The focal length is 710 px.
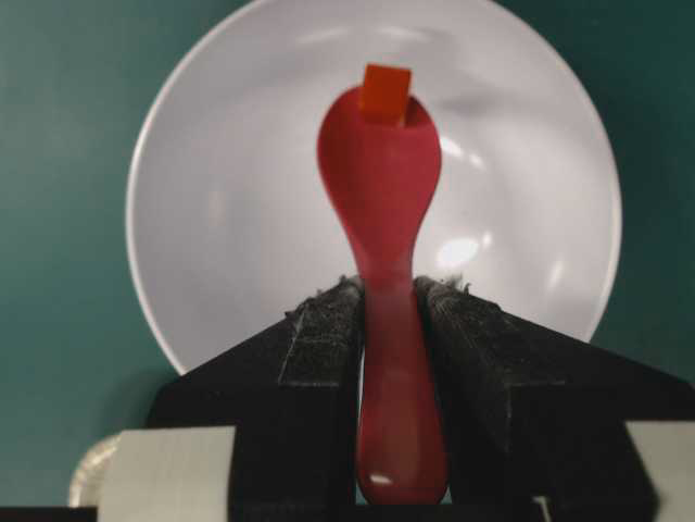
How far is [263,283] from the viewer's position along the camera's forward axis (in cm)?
27.2

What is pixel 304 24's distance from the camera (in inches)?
9.20

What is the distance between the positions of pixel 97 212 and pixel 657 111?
0.755 ft

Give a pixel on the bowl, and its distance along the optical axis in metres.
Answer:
[218, 163], 0.258 metres

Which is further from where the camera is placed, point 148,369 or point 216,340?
point 148,369

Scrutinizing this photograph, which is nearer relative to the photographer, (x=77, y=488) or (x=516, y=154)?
(x=516, y=154)

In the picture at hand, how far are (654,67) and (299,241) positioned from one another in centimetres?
15.2

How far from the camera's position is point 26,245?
305mm

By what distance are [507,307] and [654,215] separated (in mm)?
76

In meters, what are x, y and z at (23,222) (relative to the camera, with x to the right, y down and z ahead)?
(-0.138, -0.021, 0.304)

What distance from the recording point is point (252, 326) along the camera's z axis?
0.262m

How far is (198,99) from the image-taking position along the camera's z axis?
9.29 inches

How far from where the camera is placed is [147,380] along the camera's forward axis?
12.01 inches

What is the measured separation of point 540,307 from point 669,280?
0.244 ft

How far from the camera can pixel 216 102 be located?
244 mm

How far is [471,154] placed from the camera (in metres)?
0.265

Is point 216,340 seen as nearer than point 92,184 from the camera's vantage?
Yes

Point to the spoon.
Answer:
[386,208]

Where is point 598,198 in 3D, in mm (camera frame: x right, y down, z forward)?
(79, -22, 217)

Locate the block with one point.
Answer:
(386, 91)
